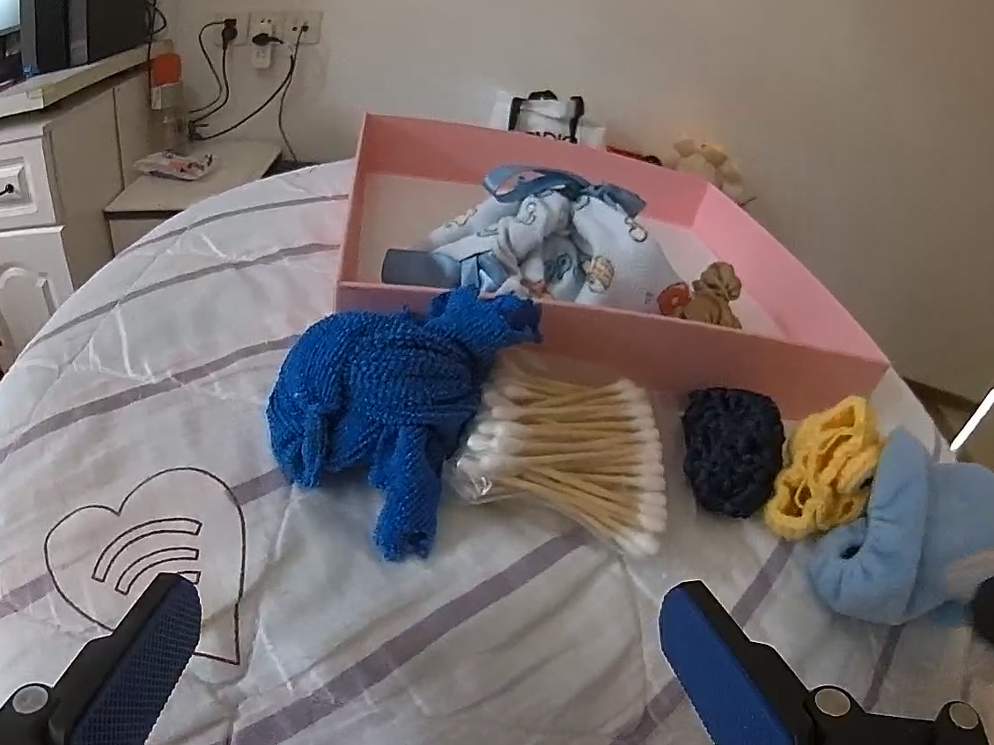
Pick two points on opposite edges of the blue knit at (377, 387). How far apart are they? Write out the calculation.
True span ≈ 6.2 cm
Endpoints: (293, 345), (466, 433)
Span in pixels = √((466 − 293)² + (433 − 345)²) = 194 px
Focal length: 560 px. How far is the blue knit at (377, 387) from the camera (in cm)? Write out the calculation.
Depth = focal length × true span ÷ span in pixels = 560 × 6.2 ÷ 194 = 17.9 cm
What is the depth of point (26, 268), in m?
0.972
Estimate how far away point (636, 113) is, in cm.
131.0
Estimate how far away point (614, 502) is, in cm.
17.9
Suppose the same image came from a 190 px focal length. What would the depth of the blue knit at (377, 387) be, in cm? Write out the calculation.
Depth = focal length × true span ÷ span in pixels = 190 × 6.2 ÷ 194 = 6.1 cm
